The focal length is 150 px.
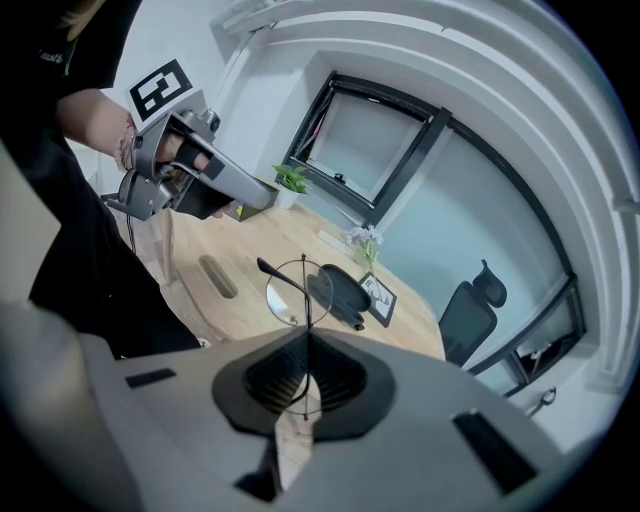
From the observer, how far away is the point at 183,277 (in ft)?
0.72

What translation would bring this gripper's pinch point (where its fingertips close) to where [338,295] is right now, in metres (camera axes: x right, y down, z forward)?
(0.068, 0.050, 0.264)

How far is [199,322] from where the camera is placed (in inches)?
7.32

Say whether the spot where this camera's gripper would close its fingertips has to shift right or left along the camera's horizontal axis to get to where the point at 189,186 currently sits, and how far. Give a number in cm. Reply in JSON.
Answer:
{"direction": "left", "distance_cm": 12.7}

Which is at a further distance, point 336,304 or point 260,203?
point 336,304

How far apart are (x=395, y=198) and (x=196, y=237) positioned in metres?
1.05

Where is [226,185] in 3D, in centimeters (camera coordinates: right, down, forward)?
(-8.4, -6.6, 12.5)

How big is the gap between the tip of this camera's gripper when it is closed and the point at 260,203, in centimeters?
12.4

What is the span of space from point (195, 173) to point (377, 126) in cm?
136.7

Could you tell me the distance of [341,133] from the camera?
108.3cm

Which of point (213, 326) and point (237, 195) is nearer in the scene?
point (237, 195)

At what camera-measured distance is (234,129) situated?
3.375 ft

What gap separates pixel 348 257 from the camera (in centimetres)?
62.2

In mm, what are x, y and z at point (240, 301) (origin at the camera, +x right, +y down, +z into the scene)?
(-135, 85, 252)

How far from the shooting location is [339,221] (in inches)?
47.56

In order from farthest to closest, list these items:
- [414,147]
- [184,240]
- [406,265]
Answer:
[406,265] > [414,147] > [184,240]

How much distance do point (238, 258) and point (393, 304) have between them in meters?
0.52

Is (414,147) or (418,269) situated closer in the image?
(414,147)

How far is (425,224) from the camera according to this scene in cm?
92.4

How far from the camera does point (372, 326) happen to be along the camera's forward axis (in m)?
0.36

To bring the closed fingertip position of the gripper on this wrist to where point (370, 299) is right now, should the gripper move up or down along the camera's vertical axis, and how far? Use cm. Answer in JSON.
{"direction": "down", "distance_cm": 6.9}

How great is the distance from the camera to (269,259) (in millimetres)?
380

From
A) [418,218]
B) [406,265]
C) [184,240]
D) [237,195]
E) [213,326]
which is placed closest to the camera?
[237,195]

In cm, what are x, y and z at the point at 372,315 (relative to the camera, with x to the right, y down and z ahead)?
(16.6, 17.4, 39.8)

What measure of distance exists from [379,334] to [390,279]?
375 millimetres

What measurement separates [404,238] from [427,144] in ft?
2.18

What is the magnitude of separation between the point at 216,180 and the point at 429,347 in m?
0.69
